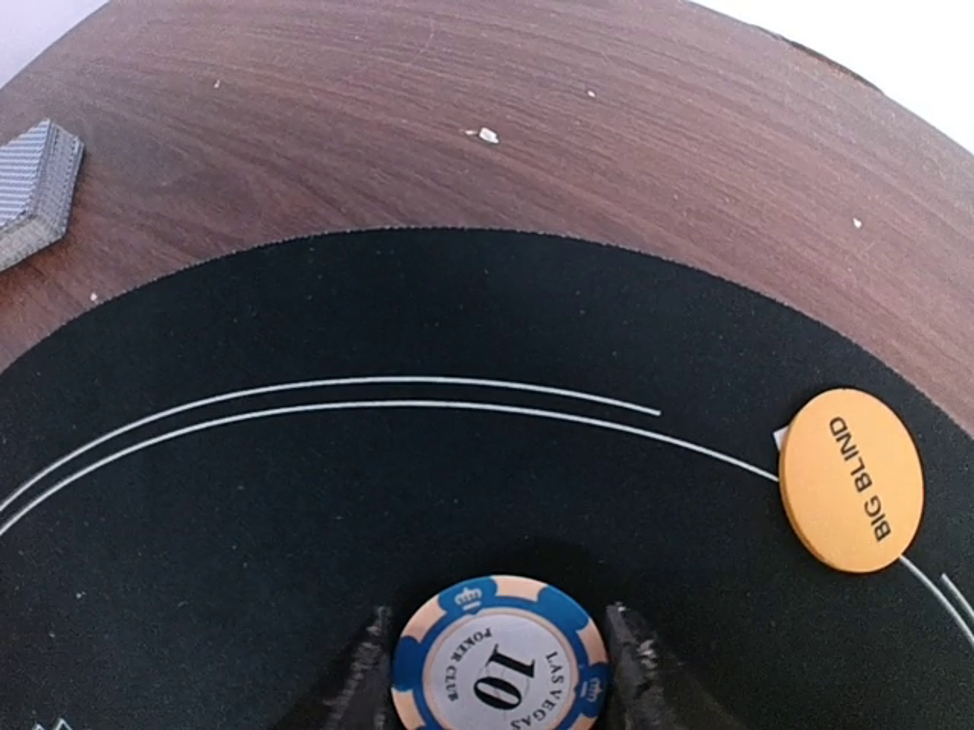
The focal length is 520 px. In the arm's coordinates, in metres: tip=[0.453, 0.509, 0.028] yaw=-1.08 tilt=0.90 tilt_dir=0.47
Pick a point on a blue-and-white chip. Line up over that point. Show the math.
Blue-and-white chip: pixel (498, 653)
Going straight down, the gripper lands at: (502, 637)
Offset right in the picture ~ -0.001 m
Offset up in the picture ~ -0.003 m
Picture right, in the arm's axes = (cos(yaw), sin(yaw)) = (cos(-1.08), sin(-1.08)) = (0.471, -0.882)
Picture up, in the arm's axes = (-sin(yaw), cos(yaw)) = (0.882, 0.471)
Move = offset right * picture right + offset up * picture up = -0.001 * (0.471, -0.882) + (-0.003) * (0.882, 0.471) = (-0.003, -0.001) m
Goal = tip + move = (0.453, 0.509) + (-0.003, -0.001) = (0.450, 0.508) m
Length of the move = sqrt((-0.003)**2 + (-0.001)**2) = 0.003 m
Lined up to begin with (within 0.02 m)? 0.003 < 0.02, so yes
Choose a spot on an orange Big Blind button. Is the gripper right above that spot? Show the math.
Orange Big Blind button: pixel (849, 472)
Going straight down, the gripper lands at: (502, 637)
Offset right in the picture ~ 0.088 m
Offset up in the picture ~ 0.030 m
Picture right, in the arm's axes = (cos(yaw), sin(yaw)) = (cos(-1.08), sin(-1.08)) = (0.471, -0.882)
Picture up, in the arm's axes = (-sin(yaw), cos(yaw)) = (0.882, 0.471)
Move = offset right * picture right + offset up * picture up = 0.088 * (0.471, -0.882) + 0.030 * (0.882, 0.471) = (0.068, -0.063) m
Goal = tip + move = (0.453, 0.509) + (0.068, -0.063) = (0.521, 0.446) m
Length of the move = sqrt(0.068**2 + (-0.063)**2) = 0.093 m
Lined up (within 0.02 m)? 0.093 >= 0.02, so no
